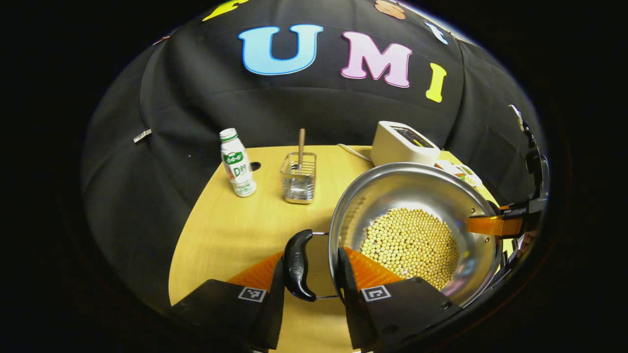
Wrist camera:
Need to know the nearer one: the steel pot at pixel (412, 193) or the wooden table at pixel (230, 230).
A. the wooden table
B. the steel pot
B.
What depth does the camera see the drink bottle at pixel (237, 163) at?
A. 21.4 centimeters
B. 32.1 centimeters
B.
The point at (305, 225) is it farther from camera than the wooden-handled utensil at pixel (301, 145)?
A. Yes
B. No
B.
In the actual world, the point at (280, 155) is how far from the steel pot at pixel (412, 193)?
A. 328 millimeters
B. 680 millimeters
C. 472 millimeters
C.
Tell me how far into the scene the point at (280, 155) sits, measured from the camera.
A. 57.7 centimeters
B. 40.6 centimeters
A.
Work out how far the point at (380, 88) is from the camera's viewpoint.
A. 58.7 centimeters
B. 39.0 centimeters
A.
